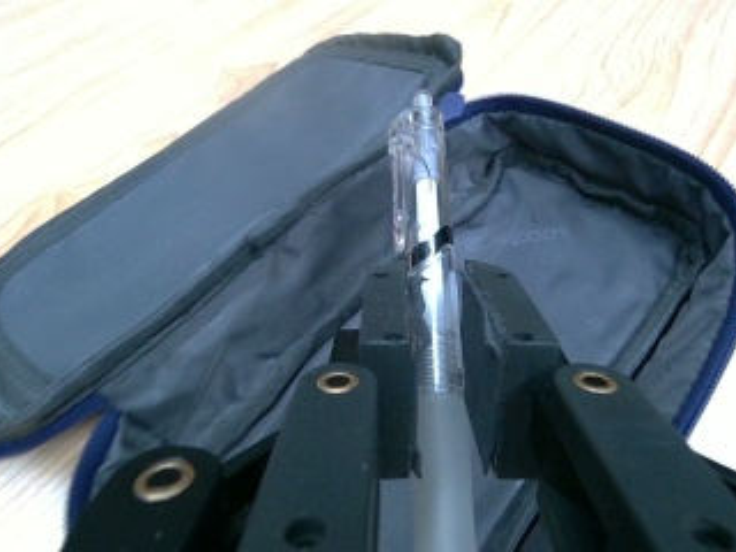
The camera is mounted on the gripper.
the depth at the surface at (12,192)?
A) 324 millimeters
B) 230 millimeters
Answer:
B
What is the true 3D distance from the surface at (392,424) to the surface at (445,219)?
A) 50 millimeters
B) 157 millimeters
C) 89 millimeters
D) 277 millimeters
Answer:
A
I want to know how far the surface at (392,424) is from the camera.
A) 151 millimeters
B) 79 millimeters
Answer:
B
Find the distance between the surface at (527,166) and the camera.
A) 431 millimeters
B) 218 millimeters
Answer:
B
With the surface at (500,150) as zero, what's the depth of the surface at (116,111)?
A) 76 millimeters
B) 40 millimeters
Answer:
B
